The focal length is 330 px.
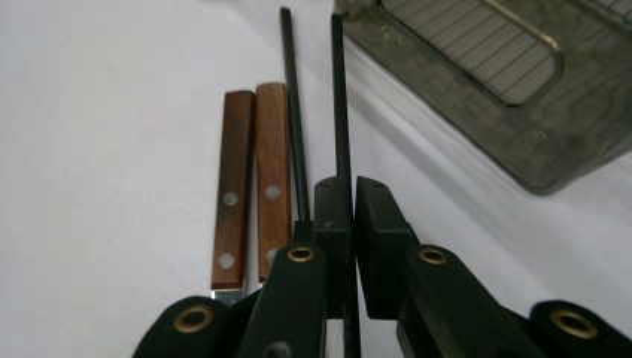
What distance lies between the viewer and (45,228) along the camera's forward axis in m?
0.144

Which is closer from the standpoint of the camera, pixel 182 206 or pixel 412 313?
pixel 412 313

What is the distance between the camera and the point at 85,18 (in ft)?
0.671

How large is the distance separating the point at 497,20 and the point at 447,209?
77 mm

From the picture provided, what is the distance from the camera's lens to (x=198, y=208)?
0.146 meters

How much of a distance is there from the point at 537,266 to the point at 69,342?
188 mm

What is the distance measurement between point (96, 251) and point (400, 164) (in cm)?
14.1

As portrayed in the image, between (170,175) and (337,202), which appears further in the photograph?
(170,175)

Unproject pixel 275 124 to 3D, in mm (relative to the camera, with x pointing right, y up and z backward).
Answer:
(-19, 26, -153)

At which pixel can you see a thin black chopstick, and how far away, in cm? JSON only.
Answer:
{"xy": [339, 96], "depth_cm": 15.8}

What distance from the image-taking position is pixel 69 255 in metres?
0.138

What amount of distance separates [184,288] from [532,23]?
0.159 meters

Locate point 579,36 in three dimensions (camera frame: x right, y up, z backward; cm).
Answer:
(8.0, 4.3, -9.8)

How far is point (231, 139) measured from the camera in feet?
0.496

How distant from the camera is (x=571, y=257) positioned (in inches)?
5.28

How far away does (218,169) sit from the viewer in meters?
0.155

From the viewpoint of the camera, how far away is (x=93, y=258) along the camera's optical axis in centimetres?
13.7

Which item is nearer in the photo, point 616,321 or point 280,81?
point 616,321
